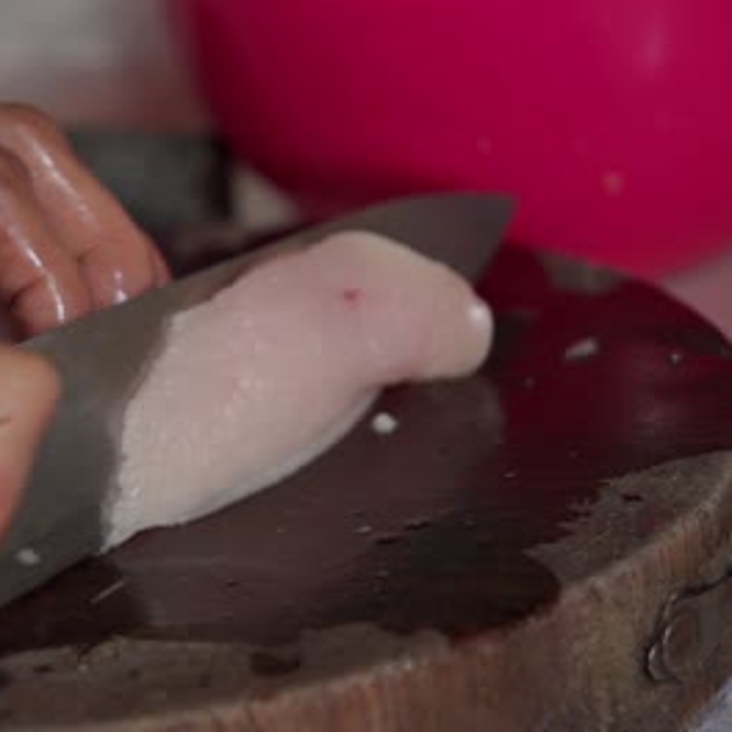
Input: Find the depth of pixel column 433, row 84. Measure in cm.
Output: 98
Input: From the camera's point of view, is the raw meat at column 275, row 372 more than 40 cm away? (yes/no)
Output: Yes.
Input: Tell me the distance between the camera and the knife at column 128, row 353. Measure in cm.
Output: 81
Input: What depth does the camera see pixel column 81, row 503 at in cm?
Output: 78
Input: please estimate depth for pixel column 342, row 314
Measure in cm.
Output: 86
